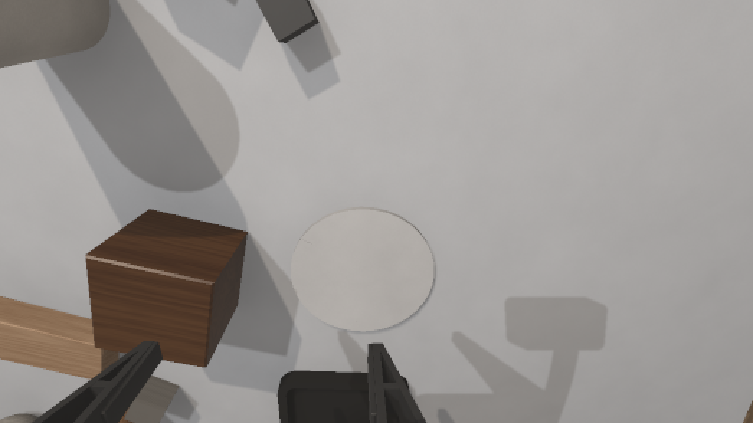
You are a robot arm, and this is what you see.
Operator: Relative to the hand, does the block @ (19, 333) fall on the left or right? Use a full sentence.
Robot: Relative to the gripper, the block @ (19, 333) is on the left.
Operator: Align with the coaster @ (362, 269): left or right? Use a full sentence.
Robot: To center on the coaster @ (362, 269), the arm must translate right.
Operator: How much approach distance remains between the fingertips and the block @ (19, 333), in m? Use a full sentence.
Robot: Only counting the approach direction, the block @ (19, 333) is forward of the fingertip plane by 0.094 metres.
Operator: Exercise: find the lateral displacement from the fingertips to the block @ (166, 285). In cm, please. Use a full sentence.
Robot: The TCP must translate sideways to align with the block @ (166, 285), by 6.0 centimetres left.
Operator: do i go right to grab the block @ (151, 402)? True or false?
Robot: false
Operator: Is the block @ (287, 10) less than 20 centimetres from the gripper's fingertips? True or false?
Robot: true
